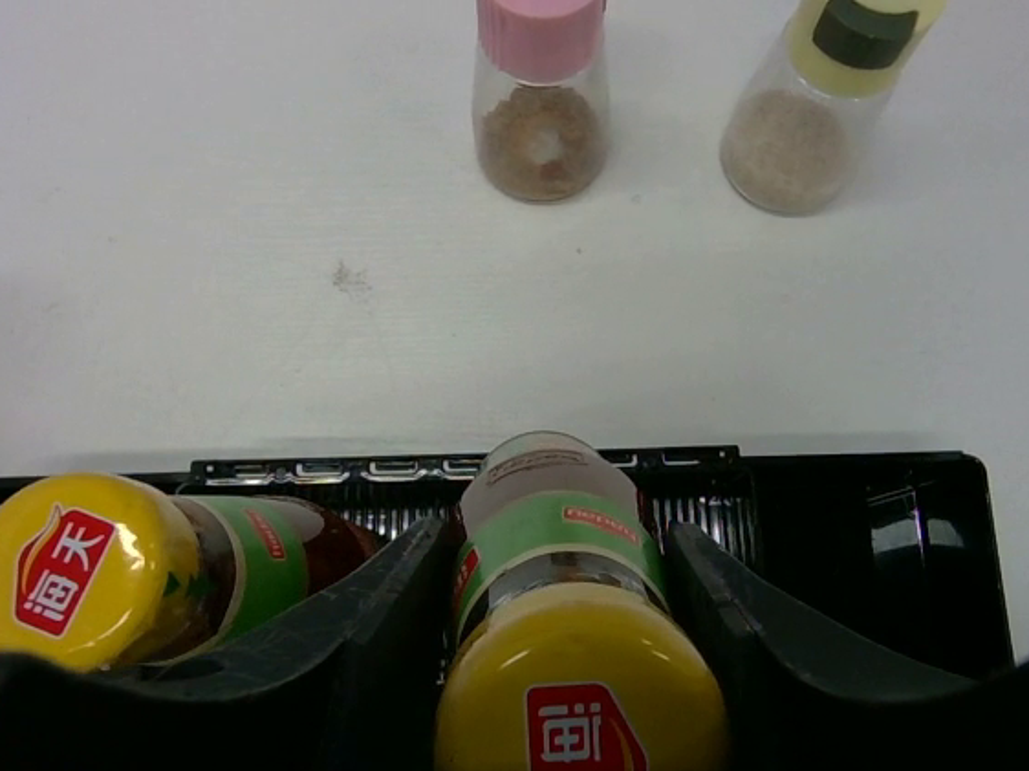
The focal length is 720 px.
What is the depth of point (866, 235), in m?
0.345
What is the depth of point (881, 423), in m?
0.324
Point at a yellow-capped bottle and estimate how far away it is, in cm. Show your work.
Location: (584, 727)
Edge pixels: (456, 655), (700, 655)
Apparent size = 700 - 456 = 244 px
True size: about 2.9 cm
Distance from the camera = focal length * true size / apparent size = 720 * 2.9 / 244 = 8.6 cm
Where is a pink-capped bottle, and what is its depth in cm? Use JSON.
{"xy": [539, 92], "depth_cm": 27.8}
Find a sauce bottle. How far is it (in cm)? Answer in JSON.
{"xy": [108, 572], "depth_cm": 11.4}
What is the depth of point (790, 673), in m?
0.068
